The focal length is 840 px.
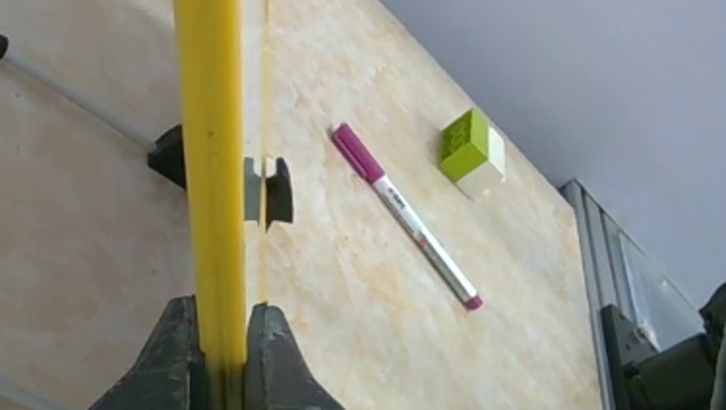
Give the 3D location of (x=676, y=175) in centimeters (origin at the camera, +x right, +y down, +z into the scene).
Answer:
(31.2, -3.0, 91.3)

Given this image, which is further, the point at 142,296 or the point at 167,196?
the point at 167,196

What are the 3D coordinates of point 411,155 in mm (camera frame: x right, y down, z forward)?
(32, -35, 618)

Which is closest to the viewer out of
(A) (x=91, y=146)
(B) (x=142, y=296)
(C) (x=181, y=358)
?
(C) (x=181, y=358)

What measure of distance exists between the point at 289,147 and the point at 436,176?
0.18 meters

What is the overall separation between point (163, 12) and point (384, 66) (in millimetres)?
265

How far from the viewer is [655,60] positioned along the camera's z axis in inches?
33.71

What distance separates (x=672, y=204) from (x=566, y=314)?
31.7 centimetres

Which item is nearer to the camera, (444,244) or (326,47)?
(444,244)

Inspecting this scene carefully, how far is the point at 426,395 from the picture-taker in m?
0.44

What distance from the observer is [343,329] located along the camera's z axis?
1.358ft

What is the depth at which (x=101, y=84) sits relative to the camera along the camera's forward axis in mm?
373

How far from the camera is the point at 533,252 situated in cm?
69.8

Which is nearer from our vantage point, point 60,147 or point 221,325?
point 221,325

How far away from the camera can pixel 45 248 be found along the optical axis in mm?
288

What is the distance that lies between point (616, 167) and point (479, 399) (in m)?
0.50

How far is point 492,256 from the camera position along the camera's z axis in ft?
2.06

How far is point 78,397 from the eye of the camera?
0.26 m

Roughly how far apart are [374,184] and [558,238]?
0.30m

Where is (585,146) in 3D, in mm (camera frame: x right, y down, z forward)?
(222, -60, 906)

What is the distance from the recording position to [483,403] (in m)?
0.48

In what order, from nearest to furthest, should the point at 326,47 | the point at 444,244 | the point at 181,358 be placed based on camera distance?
the point at 181,358 < the point at 444,244 < the point at 326,47

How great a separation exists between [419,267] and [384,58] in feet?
0.80
